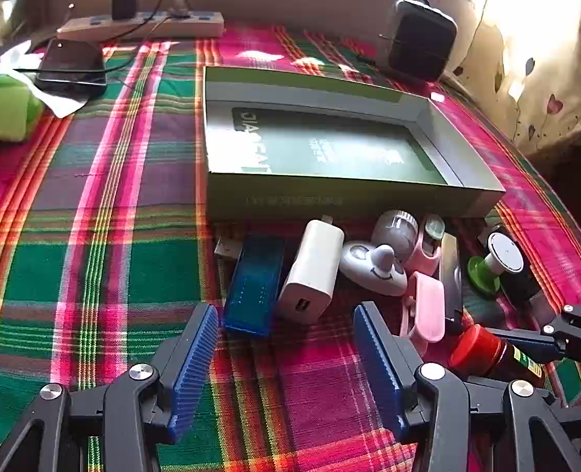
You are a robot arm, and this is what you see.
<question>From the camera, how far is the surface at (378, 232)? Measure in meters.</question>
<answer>0.184 m.</answer>
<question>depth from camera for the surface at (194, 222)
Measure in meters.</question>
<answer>0.179 m.</answer>
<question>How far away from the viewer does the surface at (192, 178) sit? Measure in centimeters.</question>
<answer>20.1 cm.</answer>
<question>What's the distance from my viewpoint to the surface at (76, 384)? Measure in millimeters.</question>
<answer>107 mm.</answer>
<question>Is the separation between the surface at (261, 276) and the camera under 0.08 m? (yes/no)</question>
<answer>No.</answer>
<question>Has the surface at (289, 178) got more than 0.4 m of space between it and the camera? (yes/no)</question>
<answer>No.</answer>
